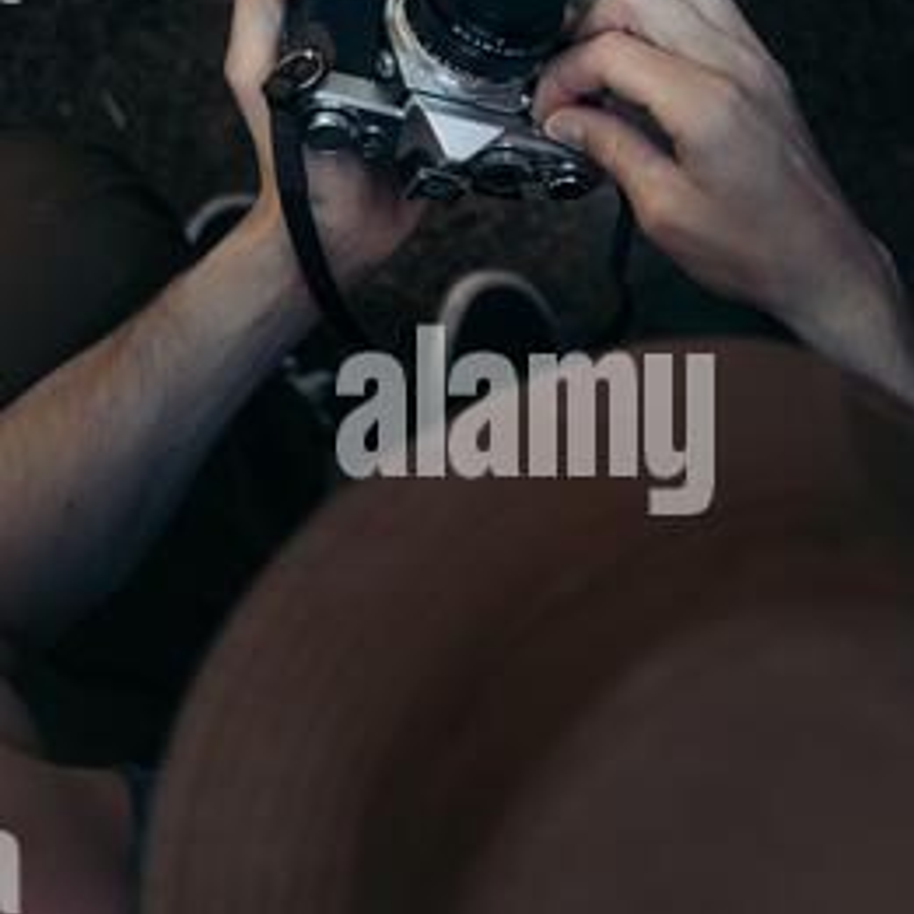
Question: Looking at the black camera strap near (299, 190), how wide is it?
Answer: 0.013 m or so.

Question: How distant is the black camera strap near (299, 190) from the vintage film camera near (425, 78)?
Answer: Best guess: 0.077 m.

